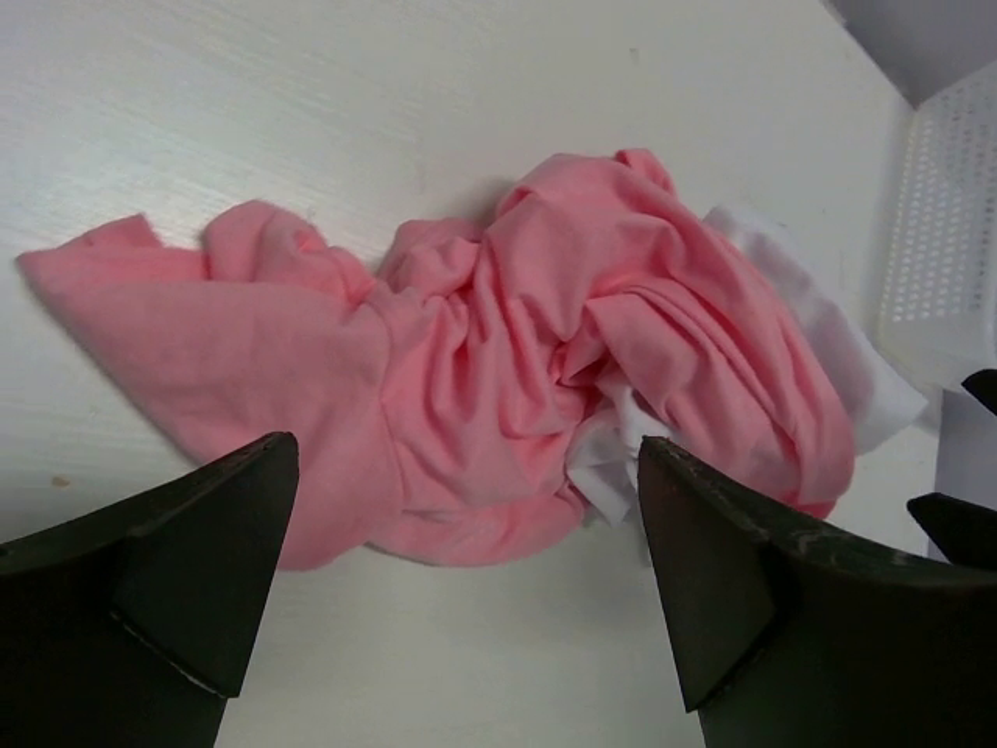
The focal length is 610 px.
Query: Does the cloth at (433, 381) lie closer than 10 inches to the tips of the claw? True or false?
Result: True.
